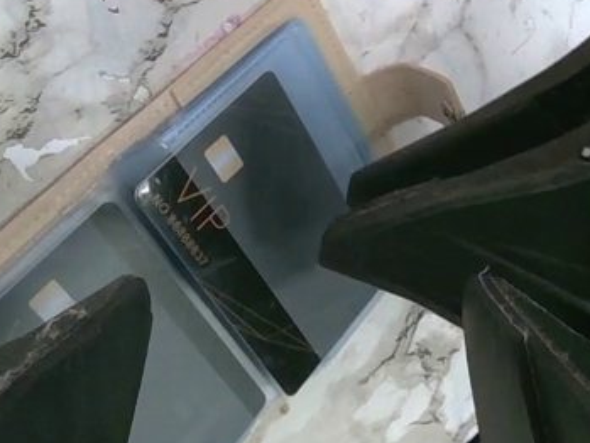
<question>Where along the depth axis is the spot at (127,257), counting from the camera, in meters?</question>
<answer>0.197 meters</answer>
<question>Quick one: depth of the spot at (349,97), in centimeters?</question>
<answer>24.1 centimeters</answer>
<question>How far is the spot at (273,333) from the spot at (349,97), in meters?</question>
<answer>0.081 meters</answer>
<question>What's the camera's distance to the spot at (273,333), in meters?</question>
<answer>0.220 meters</answer>
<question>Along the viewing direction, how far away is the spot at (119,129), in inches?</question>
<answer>7.6 inches</answer>
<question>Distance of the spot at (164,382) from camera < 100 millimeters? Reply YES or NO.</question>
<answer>NO</answer>
